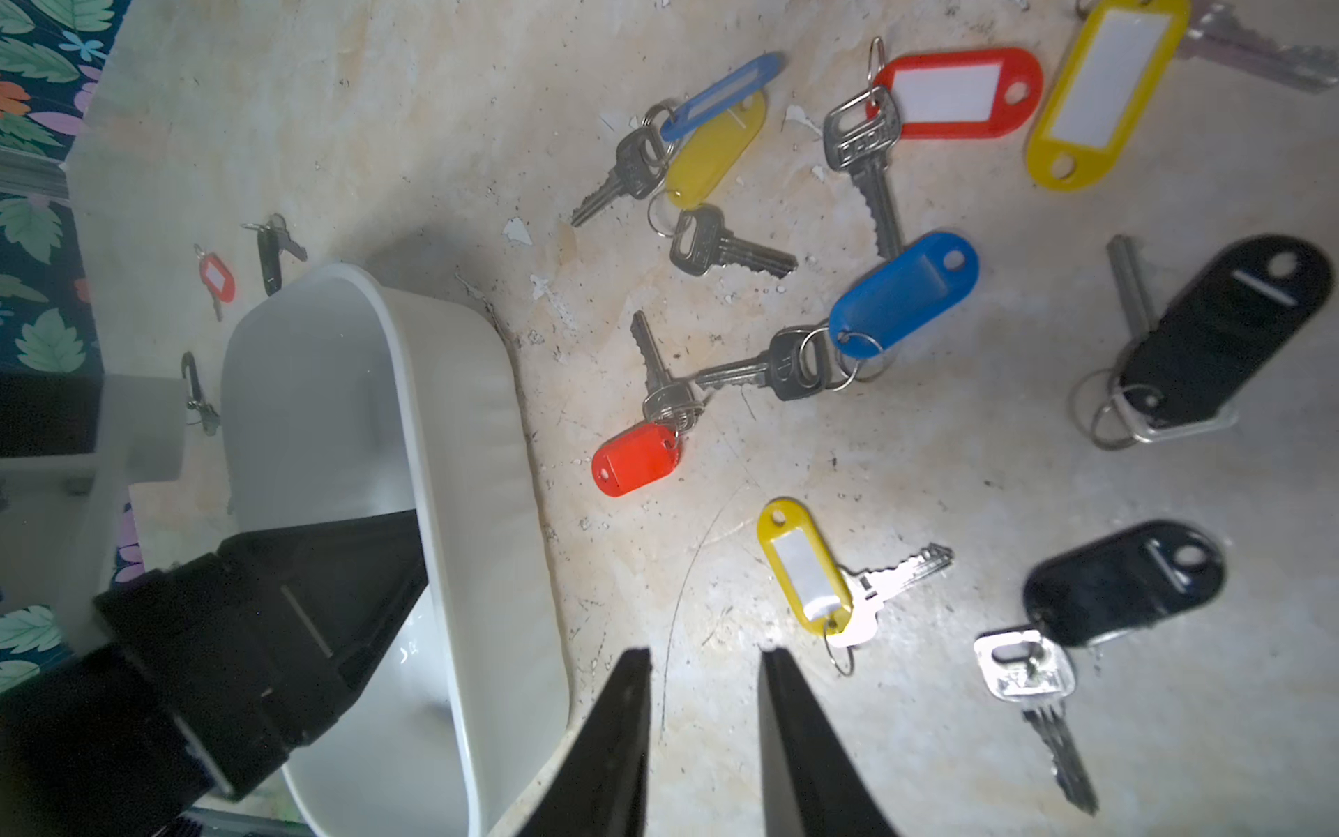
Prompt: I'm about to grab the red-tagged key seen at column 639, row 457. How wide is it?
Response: 2.3 cm

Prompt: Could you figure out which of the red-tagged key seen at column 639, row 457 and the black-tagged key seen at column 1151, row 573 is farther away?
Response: the red-tagged key

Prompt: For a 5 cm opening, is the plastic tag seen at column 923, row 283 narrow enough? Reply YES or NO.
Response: YES

